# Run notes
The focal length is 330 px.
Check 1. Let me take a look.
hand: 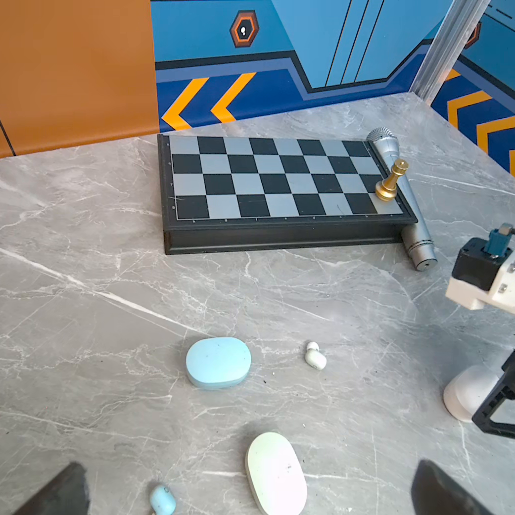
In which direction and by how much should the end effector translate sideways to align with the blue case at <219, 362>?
Left by 2.6 cm.
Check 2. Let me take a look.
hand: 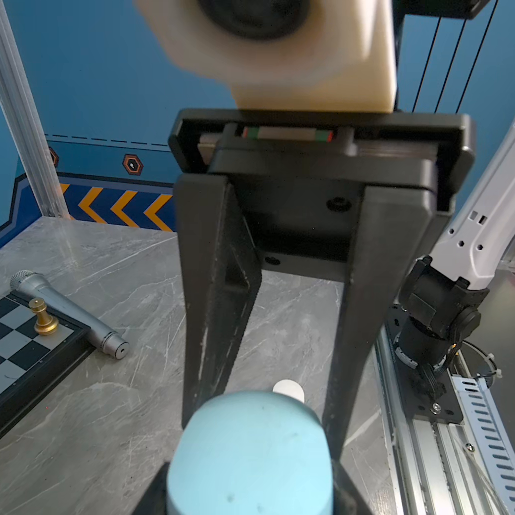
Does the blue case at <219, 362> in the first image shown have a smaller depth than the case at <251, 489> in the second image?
No.
